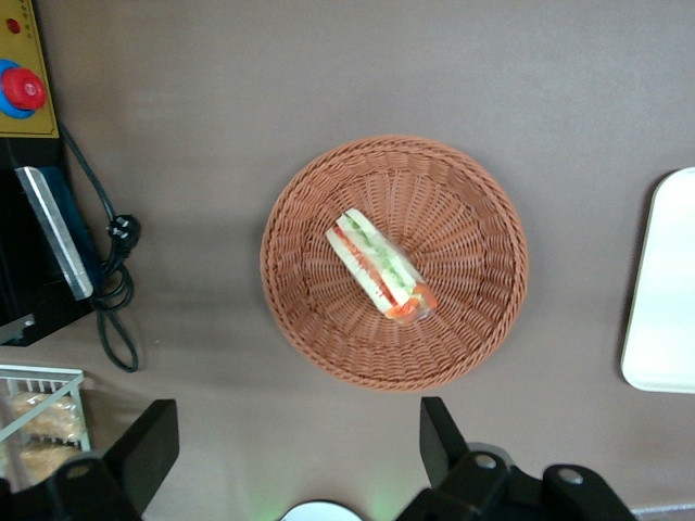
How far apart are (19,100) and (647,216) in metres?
0.694

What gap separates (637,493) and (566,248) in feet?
1.180

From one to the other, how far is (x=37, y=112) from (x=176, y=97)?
15.6cm

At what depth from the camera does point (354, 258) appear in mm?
445

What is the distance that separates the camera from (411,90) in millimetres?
460

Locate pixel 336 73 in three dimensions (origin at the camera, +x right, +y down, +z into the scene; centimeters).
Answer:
(-1.6, -21.4, 46.6)

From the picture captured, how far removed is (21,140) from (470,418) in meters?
0.635

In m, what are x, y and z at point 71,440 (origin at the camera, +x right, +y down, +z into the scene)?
(-0.424, 0.265, 0.636)

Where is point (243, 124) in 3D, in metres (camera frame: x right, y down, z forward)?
(-0.126, -0.167, 0.495)

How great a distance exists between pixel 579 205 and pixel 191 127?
46.0 centimetres

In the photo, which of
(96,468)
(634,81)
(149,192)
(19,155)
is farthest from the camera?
(149,192)

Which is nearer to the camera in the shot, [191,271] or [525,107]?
[525,107]

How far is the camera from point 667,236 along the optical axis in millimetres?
464

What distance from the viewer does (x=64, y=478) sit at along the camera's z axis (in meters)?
0.099

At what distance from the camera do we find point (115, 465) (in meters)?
0.110

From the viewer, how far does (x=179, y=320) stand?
1.911ft

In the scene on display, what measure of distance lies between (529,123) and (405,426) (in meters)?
0.414

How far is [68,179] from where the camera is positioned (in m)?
0.542

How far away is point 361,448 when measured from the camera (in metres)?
0.602

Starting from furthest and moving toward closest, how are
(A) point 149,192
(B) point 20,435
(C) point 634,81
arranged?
(B) point 20,435 > (A) point 149,192 > (C) point 634,81

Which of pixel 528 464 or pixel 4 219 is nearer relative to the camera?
pixel 4 219

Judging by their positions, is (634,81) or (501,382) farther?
(501,382)

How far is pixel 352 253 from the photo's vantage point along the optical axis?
1.482 ft
